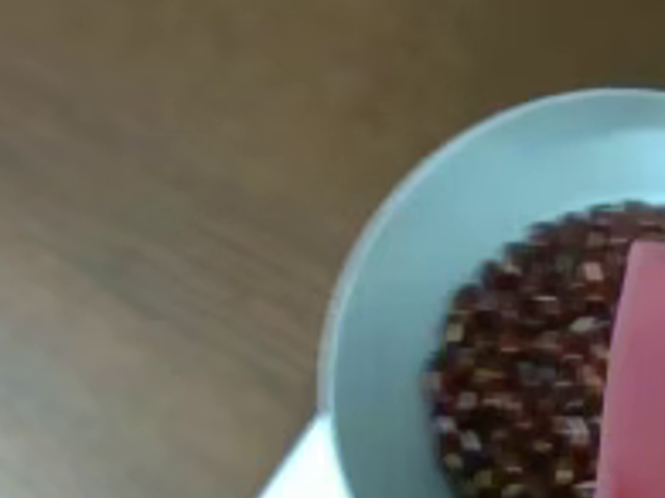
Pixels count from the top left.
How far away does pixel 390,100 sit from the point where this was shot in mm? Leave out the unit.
344
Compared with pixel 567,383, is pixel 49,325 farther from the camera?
yes
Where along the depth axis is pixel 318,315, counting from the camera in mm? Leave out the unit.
338
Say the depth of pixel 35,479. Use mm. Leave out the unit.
362
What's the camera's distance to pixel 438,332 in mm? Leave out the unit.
263
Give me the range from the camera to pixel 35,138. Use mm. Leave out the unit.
388
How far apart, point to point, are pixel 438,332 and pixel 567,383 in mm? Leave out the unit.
33
